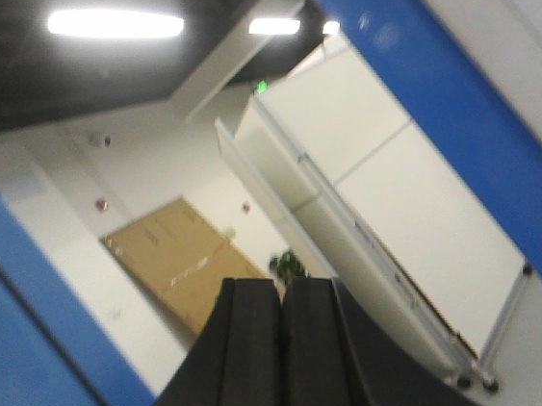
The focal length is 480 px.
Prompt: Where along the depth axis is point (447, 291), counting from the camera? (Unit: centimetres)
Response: 237.6 centimetres.

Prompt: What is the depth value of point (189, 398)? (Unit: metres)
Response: Depth: 0.079 metres.

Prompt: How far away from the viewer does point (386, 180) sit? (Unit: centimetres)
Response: Estimated at 246.9 centimetres.

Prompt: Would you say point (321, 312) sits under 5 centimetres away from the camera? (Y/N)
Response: N

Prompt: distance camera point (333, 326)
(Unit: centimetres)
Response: Around 9.7 centimetres.

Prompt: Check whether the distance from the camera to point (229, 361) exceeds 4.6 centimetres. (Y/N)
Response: Y

